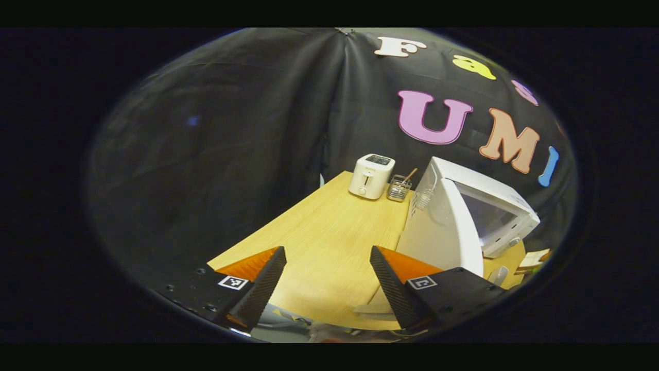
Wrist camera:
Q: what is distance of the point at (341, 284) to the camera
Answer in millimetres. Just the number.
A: 275
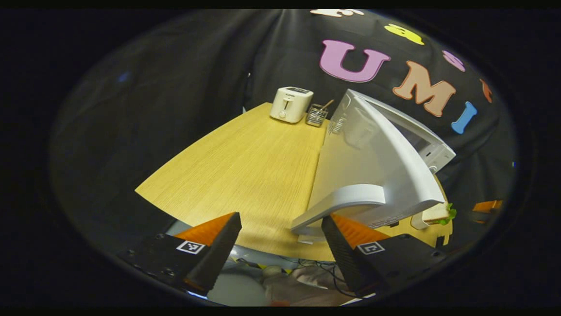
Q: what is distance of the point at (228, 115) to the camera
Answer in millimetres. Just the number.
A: 786
